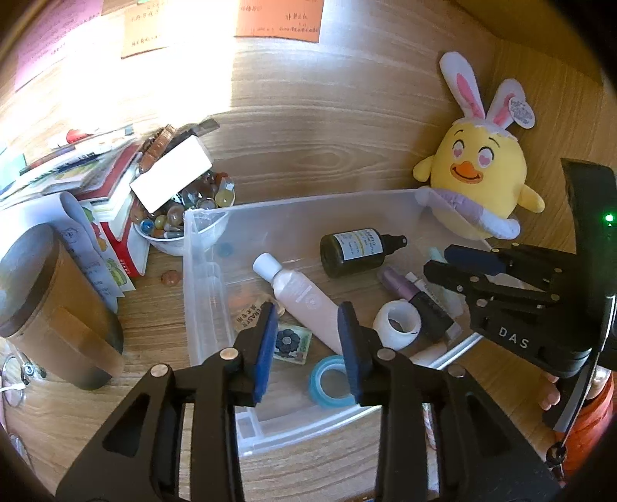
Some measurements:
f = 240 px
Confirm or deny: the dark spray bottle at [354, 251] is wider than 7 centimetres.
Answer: no
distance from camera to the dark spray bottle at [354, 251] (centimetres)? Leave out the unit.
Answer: 20.4
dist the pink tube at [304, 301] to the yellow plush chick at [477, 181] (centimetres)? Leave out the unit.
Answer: 25.6
